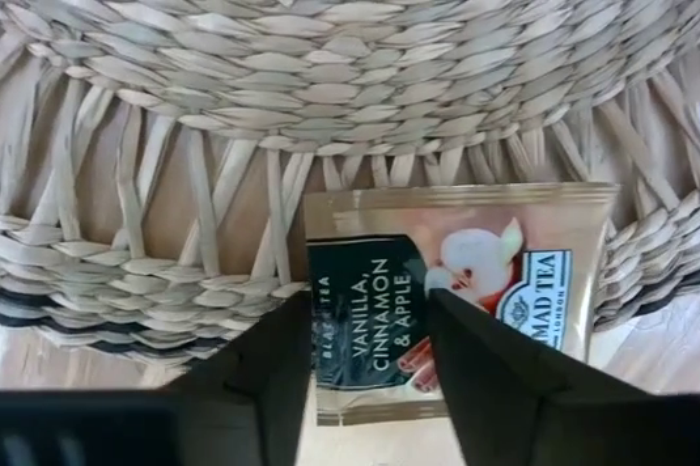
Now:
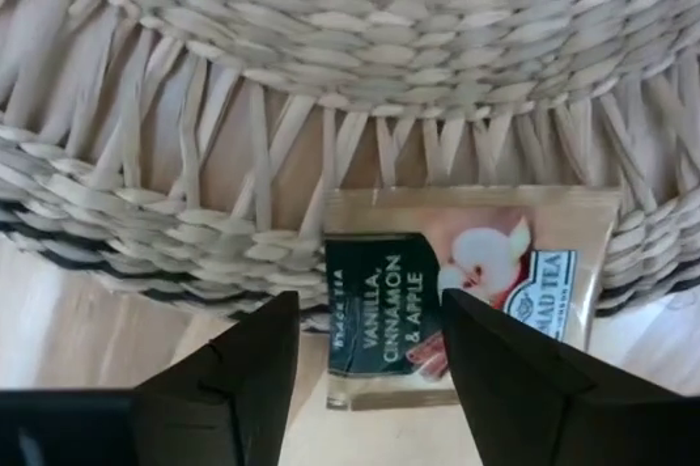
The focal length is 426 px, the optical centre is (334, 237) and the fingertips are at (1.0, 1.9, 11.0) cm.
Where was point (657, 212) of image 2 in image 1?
[617, 238]
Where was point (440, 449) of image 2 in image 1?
out of view
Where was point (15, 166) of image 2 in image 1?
out of view
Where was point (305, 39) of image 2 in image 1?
[241, 83]
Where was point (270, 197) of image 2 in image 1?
[216, 243]
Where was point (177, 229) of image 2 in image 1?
[122, 280]
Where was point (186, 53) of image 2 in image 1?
[118, 101]
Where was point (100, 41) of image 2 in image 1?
[24, 93]
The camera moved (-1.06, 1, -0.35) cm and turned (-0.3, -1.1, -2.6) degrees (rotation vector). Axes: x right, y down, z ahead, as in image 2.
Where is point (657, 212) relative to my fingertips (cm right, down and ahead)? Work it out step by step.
In image 1: (617, 238)
Lens distortion: small
With the camera's turn undone = (617, 238) rotated by (0.3, 1.1, 2.6) degrees = (629, 249)
Shift in y = 249 − 212 = 37 px
Pixels from centre = 249 − 237 = 12 px
Depth = (focal length × move down − pixels from centre × move ahead) ÷ shift = (426 × 1 − 12 × (-0.35)) ÷ 37 = (426 − (-4.2)) ÷ 37 = 430.2 ÷ 37 = 11.6 cm
Right of the camera = (x − centre x) × depth ÷ focal length = (657 − 334) × 11.6 ÷ 426 = 8.8 cm
Down from the camera = (y − centre y) × depth ÷ focal length = (212 − 237) × 11.6 ÷ 426 = -0.7 cm
Offset = (right, down, depth) − fingertips = (8.8, -0.7, 11.6) − (1.0, 1.9, 11.0) = (7.8, -2.6, 0.6) cm
Between the fingers? no
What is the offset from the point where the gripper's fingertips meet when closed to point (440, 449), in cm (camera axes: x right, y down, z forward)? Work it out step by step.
In image 1: out of view, so can't triangulate
Depth by eye ≈ 14.8 cm
Right of the camera = (x − centre x) × depth ÷ focal length = (440 − 334) × 14.8 ÷ 426 = 3.7 cm
Down from the camera = (y − centre y) × depth ÷ focal length = (449 − 237) × 14.8 ÷ 426 = 7.4 cm
Offset = (right, down, depth) − fingertips = (3.7, 7.4, 14.8) − (1.0, 1.9, 11.0) = (2.7, 5.5, 3.8) cm
Between the fingers? no
